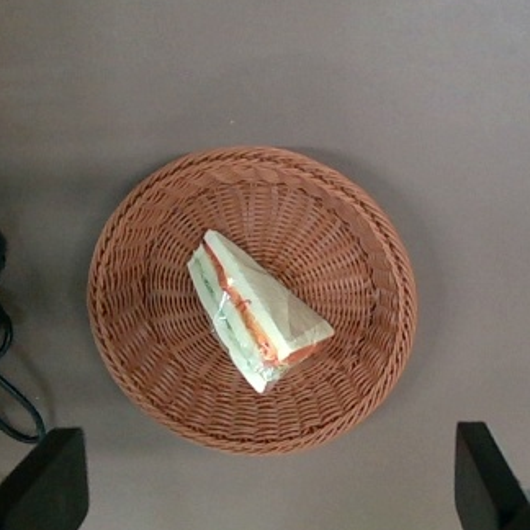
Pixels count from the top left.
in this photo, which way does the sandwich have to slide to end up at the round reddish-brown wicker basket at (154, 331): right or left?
Left
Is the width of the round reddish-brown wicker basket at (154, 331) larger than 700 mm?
No
